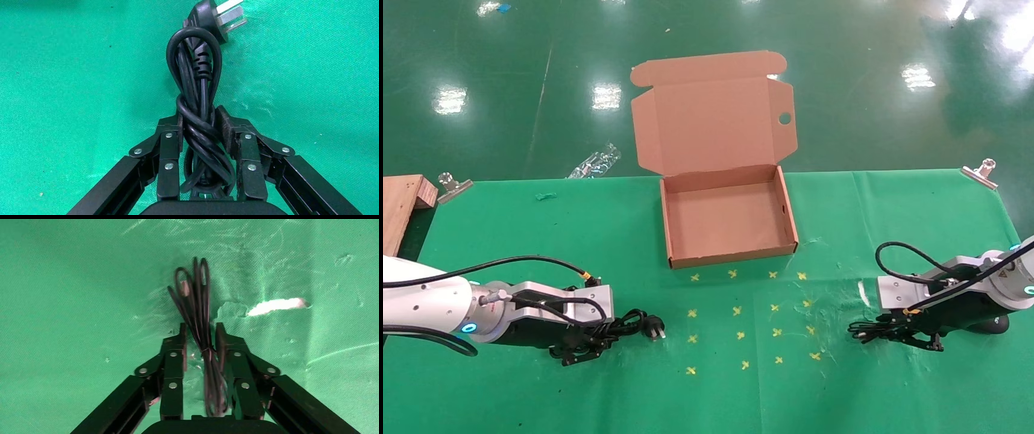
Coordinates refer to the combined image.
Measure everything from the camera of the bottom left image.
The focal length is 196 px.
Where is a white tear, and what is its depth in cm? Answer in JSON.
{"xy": [277, 306], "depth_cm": 16.8}
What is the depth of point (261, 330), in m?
0.173
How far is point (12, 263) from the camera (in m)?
0.150
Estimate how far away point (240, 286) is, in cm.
16.2
